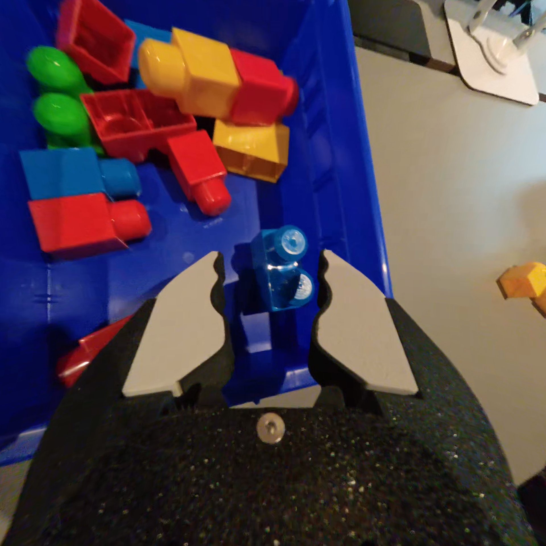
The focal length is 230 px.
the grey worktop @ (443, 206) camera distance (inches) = 12.2
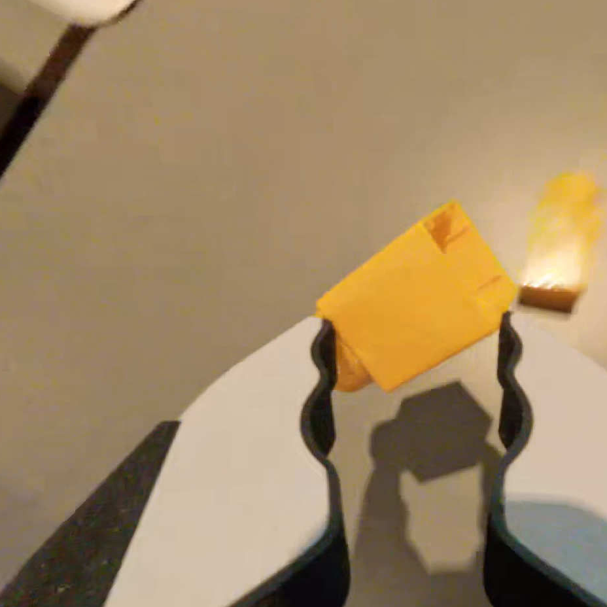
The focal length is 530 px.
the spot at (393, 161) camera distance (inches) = 12.1
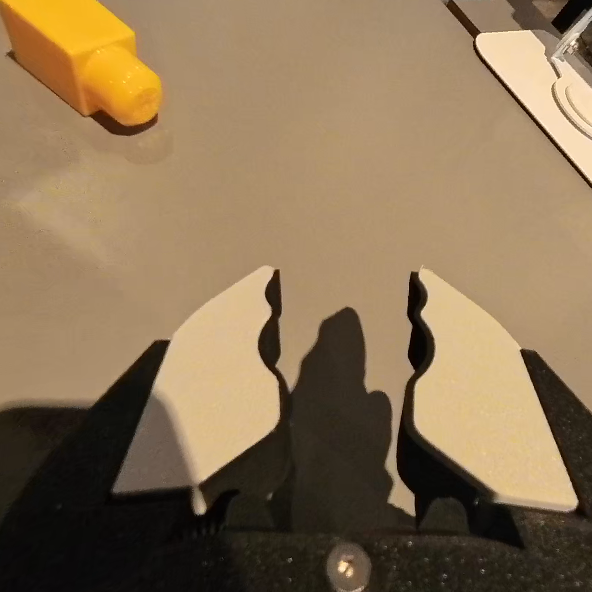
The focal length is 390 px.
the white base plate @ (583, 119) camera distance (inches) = 12.7
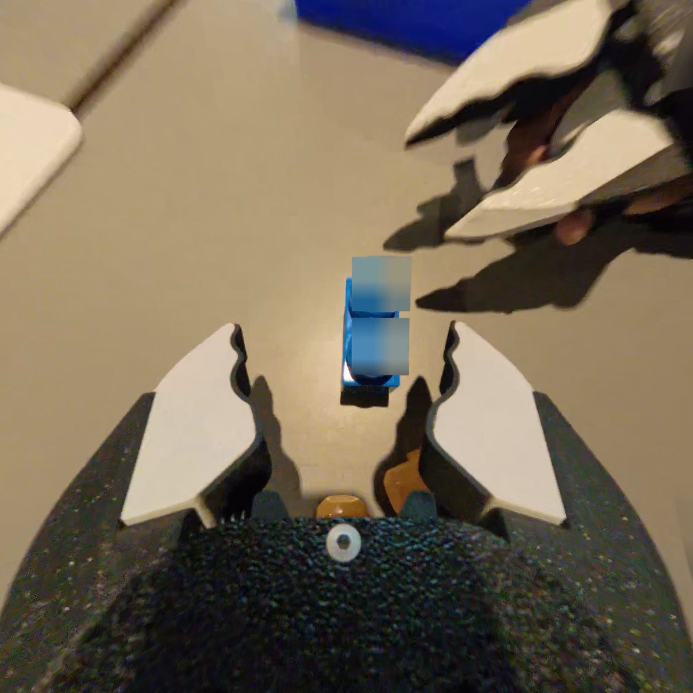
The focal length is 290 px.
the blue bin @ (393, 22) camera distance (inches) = 10.6
